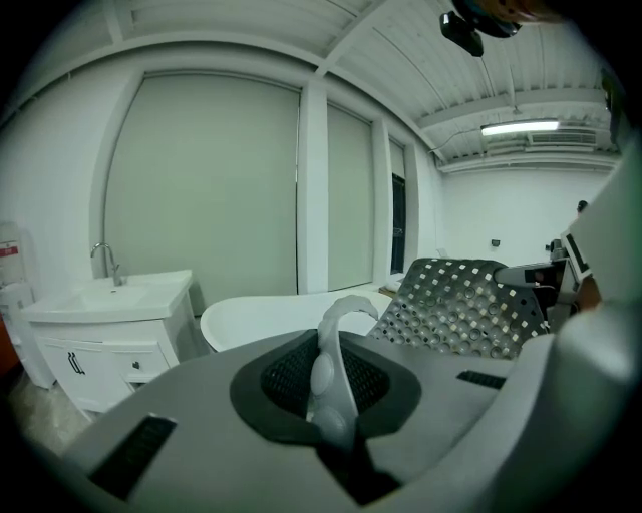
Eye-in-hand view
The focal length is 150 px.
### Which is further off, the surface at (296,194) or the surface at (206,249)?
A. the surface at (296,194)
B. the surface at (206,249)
A.

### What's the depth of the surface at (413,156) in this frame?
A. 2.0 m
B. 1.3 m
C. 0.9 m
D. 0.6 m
A.

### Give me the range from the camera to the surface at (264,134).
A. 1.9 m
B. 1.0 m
B.

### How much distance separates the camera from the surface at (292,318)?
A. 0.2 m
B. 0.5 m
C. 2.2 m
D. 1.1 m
D.

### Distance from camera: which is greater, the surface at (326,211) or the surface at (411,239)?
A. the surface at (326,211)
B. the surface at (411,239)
B.

